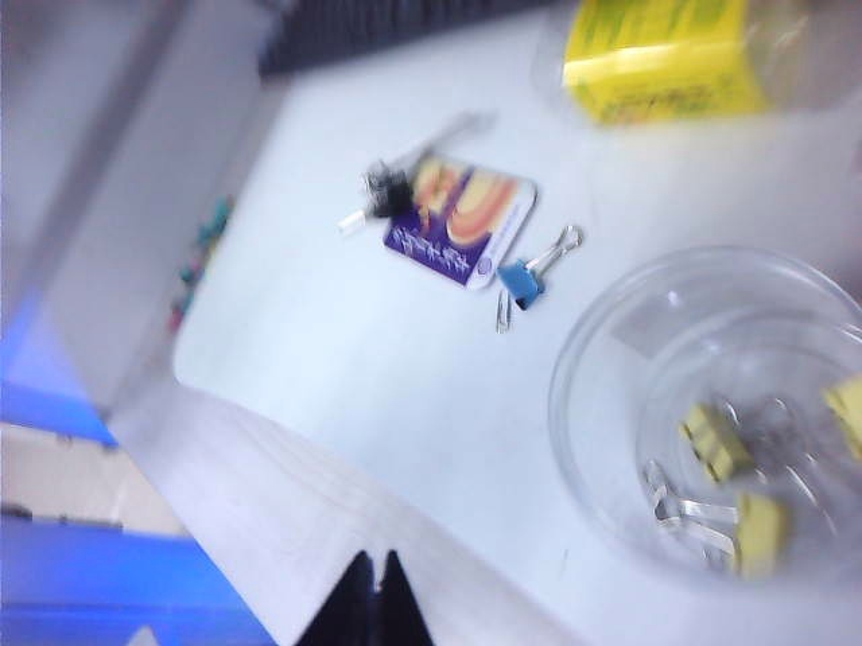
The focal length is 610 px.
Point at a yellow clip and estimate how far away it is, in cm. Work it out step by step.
Pixel: (722, 454)
Endpoints: (692, 407), (735, 473)
Size in the image = √((735 − 692)² + (473 − 407)²) = 79 px
Physical size ≈ 2.9 cm
Distance from the camera = focal length × physical size / size in the image = 610 × 2.9 / 79 = 22.4 cm
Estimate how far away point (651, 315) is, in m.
0.27
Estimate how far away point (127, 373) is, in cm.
80.8
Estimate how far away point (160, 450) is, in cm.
67.3
